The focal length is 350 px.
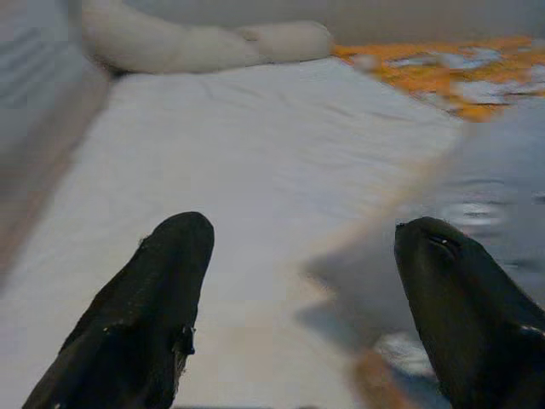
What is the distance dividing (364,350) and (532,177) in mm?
174

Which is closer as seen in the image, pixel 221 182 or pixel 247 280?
pixel 247 280

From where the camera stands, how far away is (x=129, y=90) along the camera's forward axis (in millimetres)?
838

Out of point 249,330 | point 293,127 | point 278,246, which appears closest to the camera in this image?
point 249,330

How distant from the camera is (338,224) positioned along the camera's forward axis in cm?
41.2

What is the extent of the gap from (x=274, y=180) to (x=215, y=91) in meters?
0.419

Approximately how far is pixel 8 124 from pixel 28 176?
2.73 inches

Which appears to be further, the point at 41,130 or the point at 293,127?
the point at 293,127

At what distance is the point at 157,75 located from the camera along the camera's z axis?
0.921 meters

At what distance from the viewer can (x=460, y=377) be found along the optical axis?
0.069m

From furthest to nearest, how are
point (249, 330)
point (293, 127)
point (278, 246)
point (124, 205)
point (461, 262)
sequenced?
point (293, 127), point (124, 205), point (278, 246), point (249, 330), point (461, 262)

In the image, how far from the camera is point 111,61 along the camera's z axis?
0.893 meters

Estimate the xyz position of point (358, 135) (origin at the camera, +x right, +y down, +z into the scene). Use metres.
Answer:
(0.148, -0.122, 0.616)

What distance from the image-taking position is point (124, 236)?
0.397 meters

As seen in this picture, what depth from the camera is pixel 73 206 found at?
0.447m

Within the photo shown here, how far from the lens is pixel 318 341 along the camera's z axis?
28.4 centimetres

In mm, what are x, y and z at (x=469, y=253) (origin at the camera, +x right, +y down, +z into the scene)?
(42, 11, 74)

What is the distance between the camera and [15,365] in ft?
0.880

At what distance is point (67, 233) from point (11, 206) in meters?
0.079

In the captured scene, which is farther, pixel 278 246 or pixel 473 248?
pixel 278 246

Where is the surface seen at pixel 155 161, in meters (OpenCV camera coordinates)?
(-0.191, -0.067, 0.544)

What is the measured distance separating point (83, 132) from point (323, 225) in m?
0.494

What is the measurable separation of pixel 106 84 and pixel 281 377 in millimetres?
835
